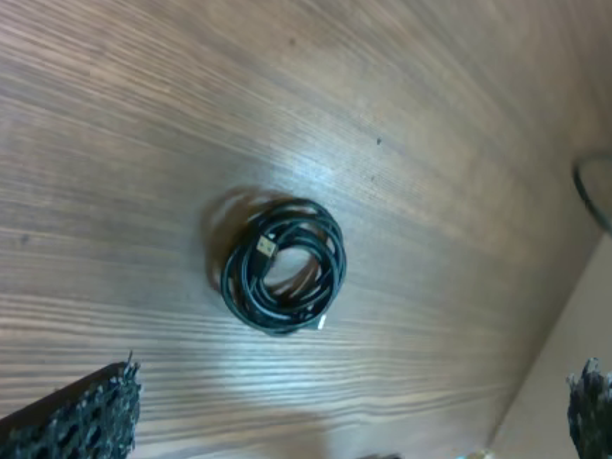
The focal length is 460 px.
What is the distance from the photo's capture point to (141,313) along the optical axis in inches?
12.83

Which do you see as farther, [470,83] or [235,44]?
[470,83]

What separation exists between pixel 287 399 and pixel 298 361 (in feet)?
0.15

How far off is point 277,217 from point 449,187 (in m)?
0.23

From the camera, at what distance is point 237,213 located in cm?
33.7

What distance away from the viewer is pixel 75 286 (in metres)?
0.29

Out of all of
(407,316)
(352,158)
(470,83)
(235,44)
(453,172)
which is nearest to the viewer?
(235,44)

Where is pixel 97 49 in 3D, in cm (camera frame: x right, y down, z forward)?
(-10.6, -9.2, 24.8)

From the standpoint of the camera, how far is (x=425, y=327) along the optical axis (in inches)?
22.50

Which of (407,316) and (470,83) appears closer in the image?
(470,83)

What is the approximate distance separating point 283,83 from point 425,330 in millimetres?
383

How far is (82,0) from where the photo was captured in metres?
0.24

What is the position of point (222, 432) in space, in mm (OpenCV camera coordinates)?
(-74, 185, 425)

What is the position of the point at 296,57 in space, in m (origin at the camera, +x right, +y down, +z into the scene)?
(-0.006, -0.117, 0.314)

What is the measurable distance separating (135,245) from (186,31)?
13.4cm

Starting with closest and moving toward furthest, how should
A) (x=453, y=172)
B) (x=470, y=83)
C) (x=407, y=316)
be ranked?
(x=470, y=83) → (x=453, y=172) → (x=407, y=316)

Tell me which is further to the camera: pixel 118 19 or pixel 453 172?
pixel 453 172

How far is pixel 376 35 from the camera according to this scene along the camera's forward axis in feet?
1.13

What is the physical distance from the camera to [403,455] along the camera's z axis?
69.1 centimetres

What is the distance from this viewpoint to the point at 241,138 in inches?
12.41

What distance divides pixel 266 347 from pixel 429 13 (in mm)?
317

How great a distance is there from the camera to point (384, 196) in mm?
423

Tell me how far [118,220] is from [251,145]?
96 millimetres
